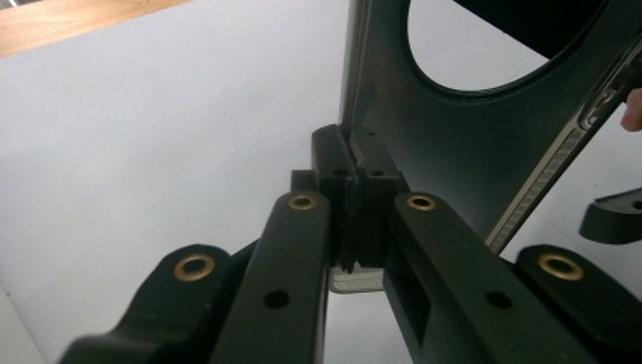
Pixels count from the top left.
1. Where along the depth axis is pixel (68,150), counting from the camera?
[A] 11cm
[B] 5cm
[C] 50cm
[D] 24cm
[D] 24cm
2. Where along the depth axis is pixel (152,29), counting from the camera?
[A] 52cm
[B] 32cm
[B] 32cm
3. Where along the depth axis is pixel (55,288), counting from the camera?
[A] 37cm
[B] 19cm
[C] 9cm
[B] 19cm
